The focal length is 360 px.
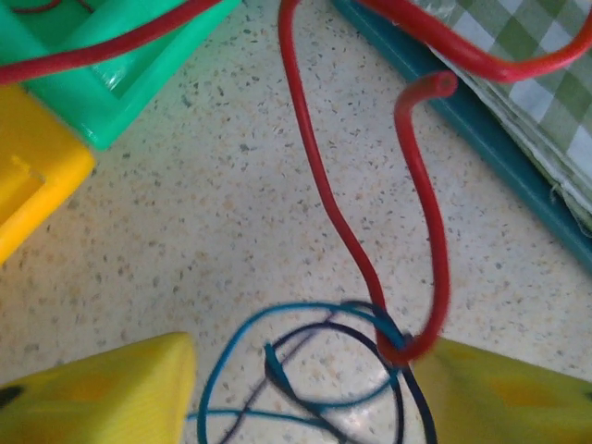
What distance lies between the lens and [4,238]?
0.102 m

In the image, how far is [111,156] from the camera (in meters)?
0.144

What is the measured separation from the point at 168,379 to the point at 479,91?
0.655 feet

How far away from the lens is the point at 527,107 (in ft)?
0.664

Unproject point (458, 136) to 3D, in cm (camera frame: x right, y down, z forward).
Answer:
(8.9, -4.7, 19.7)

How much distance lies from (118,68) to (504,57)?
0.668 feet

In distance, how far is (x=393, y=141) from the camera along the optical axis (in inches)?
7.23

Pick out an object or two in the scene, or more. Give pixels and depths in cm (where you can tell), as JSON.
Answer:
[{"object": "cables", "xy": [268, 361]}, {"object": "table", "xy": [185, 231], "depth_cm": 14.7}]

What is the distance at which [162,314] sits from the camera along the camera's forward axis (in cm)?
14.0

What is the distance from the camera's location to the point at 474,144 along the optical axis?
7.52 inches

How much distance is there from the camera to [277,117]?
0.550 feet

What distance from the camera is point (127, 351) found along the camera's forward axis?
79 mm

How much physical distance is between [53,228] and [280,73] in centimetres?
11.8

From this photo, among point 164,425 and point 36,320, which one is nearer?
point 164,425

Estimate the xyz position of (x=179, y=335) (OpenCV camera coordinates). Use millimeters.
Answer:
(-28, 27, 86)

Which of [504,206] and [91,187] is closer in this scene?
[91,187]

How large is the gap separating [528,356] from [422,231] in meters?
0.087

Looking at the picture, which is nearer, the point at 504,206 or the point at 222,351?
the point at 222,351
